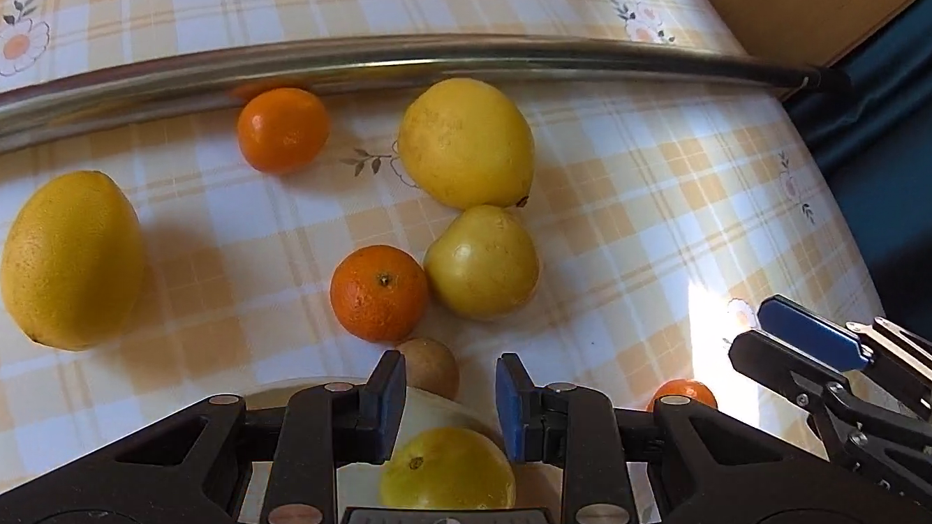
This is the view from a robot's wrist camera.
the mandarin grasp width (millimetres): 37
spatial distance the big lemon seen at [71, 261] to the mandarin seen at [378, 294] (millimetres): 108
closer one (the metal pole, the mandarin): mandarin
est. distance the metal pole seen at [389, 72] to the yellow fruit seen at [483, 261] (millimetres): 104
